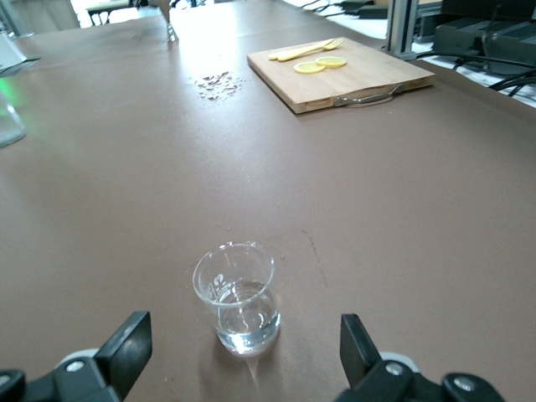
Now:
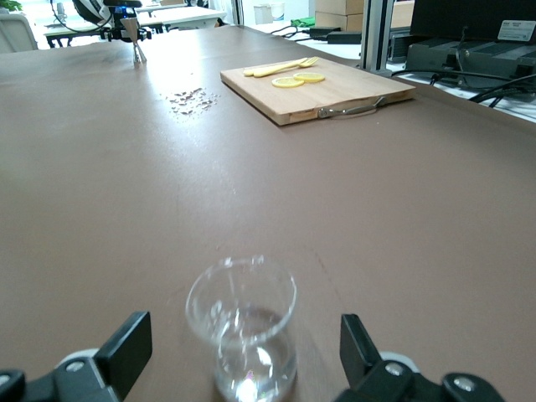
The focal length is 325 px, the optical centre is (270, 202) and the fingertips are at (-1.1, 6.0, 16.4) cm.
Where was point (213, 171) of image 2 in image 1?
[231, 158]
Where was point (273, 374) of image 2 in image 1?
[260, 329]
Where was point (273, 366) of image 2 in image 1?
[261, 322]
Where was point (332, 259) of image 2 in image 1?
[323, 243]
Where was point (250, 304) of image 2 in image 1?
[246, 277]
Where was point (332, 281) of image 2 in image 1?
[318, 262]
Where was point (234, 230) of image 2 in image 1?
[244, 214]
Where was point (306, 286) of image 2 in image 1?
[298, 266]
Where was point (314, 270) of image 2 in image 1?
[305, 252]
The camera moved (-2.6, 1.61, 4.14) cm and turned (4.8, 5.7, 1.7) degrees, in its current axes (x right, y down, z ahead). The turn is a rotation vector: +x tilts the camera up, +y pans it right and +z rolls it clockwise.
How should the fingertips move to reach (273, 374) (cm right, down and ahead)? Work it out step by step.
Same point in image 1: (260, 329)
Lens distortion: small
With the camera's turn undone = (260, 329) rotated by (-4.8, -5.7, -1.7) degrees = (231, 363)
Parallax in x = 231 - 273 = -42 px
Pixels from centre = 231 - 270 = -39 px
Depth = (focal length · move right - pixels from centre · move ahead) / parallax = (325 · (-2.6) - (-39) · 4.14) / (-42) = (-845 - (-161.46)) / (-42) = -683.54 / (-42) = 16.3 cm
Right of the camera = (x - centre x) · depth / focal length = (273 - 270) · 16.3 / 325 = 0.2 cm
Down from the camera = (y - centre y) · depth / focal length = (374 - 202) · 16.3 / 325 = 8.6 cm
From the fingertips = (right, down, depth) - fingertips = (0.2, 8.6, 16.3) - (-1.1, 6.0, 16.4) = (1.3, 2.6, -0.1) cm
Between the fingers? no
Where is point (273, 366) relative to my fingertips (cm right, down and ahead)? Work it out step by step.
Same point in image 1: (261, 322)
Lens distortion: small
With the camera's turn undone = (261, 322) rotated by (-4.8, -5.7, -1.7) degrees = (232, 356)
Parallax in x = 232 - 273 = -41 px
Pixels from centre = 232 - 270 = -38 px
Depth = (focal length · move right - pixels from centre · move ahead) / parallax = (325 · (-2.6) - (-38) · 4.14) / (-41) = (-845 - (-157.32)) / (-41) = -687.68 / (-41) = 16.8 cm
Right of the camera = (x - centre x) · depth / focal length = (273 - 270) · 16.8 / 325 = 0.2 cm
Down from the camera = (y - centre y) · depth / focal length = (366 - 202) · 16.8 / 325 = 8.5 cm
From the fingertips = (right, down, depth) - fingertips = (0.2, 8.5, 16.8) - (-1.1, 6.0, 16.4) = (1.3, 2.5, 0.4) cm
Between the fingers? no
